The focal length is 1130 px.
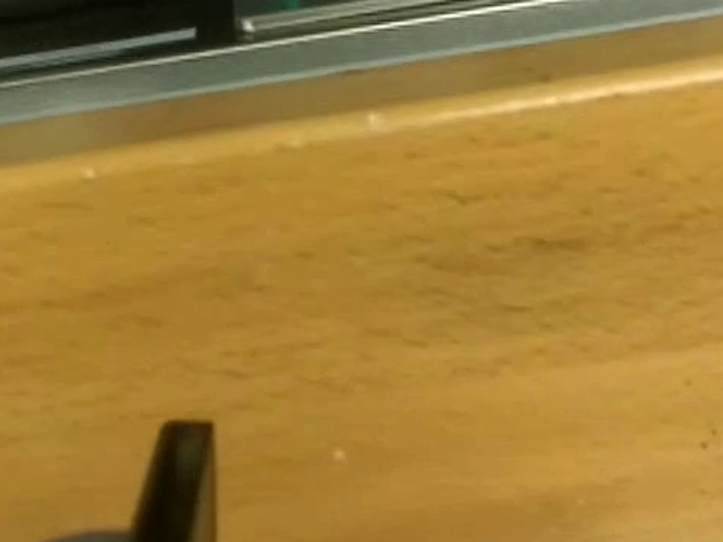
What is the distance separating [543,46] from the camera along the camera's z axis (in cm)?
23.2

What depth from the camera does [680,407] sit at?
232 millimetres

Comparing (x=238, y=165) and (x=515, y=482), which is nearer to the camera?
(x=238, y=165)

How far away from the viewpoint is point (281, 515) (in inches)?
9.14

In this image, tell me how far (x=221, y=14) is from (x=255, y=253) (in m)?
0.126

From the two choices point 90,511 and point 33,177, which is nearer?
point 33,177

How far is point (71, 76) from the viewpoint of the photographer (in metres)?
0.270

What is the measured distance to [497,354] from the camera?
0.223m

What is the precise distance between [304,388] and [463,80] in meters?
0.067

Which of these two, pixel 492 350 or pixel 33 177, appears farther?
pixel 492 350

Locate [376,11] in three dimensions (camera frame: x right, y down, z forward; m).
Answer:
(0.004, -0.065, 0.286)

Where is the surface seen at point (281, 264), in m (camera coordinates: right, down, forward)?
(-0.015, -0.001, 0.211)

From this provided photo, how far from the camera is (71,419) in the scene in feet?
0.718

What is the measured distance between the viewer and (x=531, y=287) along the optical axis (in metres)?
0.218

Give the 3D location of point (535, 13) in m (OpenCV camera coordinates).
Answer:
(0.040, -0.059, 0.264)

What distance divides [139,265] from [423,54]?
0.076 m

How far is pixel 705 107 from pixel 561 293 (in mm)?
43

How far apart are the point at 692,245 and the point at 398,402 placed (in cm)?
6.4

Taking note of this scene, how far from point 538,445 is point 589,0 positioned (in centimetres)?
10.6

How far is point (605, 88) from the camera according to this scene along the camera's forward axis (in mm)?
206

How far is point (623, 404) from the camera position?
9.07 inches
